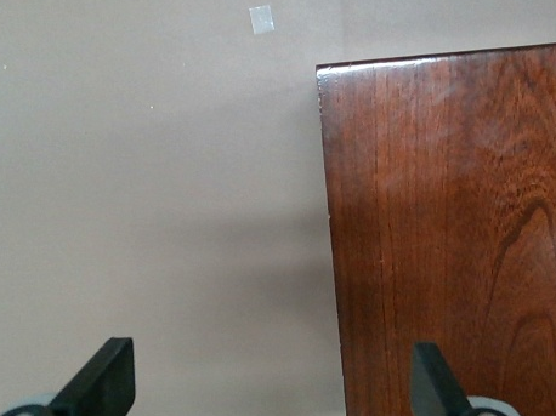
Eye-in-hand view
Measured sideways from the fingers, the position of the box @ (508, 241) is 16.4 centimetres to the right.
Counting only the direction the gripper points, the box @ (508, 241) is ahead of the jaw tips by 19.0 centimetres.
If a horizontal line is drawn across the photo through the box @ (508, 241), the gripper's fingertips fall below it.
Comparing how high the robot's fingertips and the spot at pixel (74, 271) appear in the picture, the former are lower.
